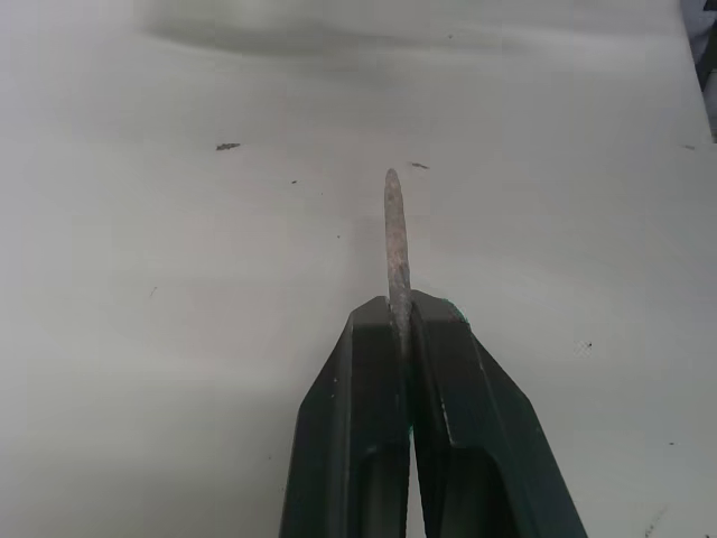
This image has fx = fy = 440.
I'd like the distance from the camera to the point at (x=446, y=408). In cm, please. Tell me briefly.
6.1 centimetres from the camera.

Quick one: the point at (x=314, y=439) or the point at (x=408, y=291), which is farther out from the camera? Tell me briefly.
the point at (x=408, y=291)

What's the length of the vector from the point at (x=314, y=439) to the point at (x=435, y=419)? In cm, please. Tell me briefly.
1.7 centimetres

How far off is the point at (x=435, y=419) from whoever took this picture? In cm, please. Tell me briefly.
Around 6.2 centimetres.

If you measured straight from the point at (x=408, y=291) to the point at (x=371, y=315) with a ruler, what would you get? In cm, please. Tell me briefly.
Close to 1.5 centimetres.

